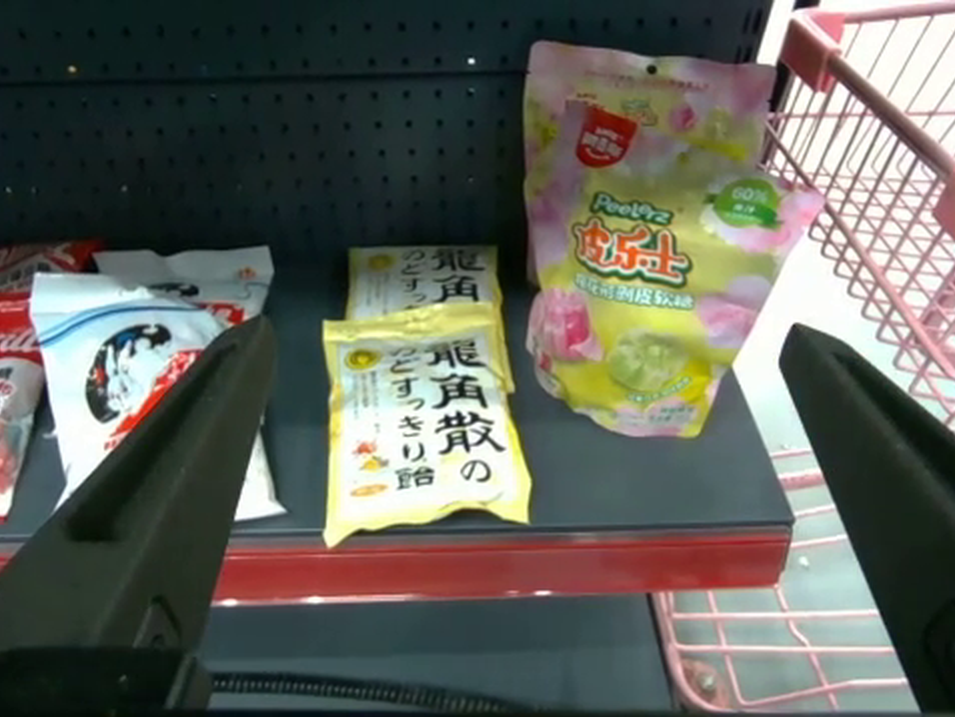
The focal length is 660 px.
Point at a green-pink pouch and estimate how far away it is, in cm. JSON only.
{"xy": [647, 239], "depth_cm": 37.3}
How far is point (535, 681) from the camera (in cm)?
69.2
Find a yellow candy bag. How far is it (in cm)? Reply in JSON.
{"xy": [421, 433], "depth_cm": 41.6}
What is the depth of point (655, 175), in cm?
38.2
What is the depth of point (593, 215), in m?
0.388
